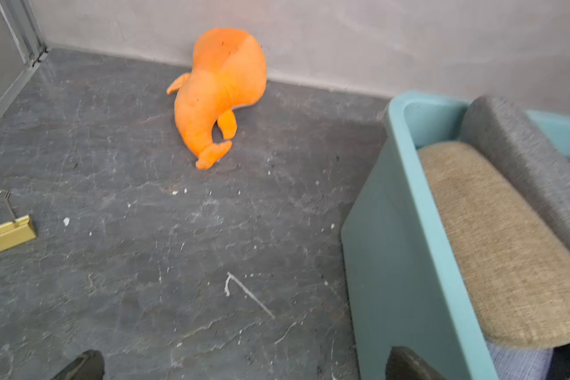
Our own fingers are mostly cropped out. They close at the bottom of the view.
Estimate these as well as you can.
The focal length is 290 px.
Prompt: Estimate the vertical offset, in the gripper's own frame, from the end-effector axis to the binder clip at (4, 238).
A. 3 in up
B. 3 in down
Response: B.

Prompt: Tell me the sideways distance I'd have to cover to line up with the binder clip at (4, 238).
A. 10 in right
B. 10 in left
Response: B.

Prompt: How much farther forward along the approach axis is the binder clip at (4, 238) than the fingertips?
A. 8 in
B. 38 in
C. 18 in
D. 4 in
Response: A.

